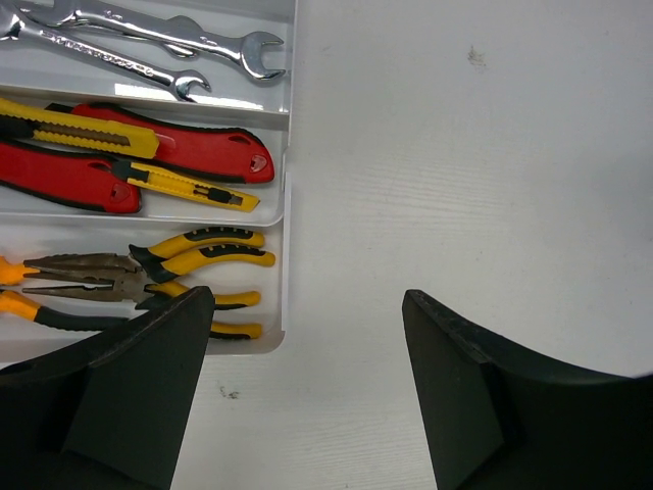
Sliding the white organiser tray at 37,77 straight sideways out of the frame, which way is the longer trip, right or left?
Right.
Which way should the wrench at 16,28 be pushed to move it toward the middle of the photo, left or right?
Right.
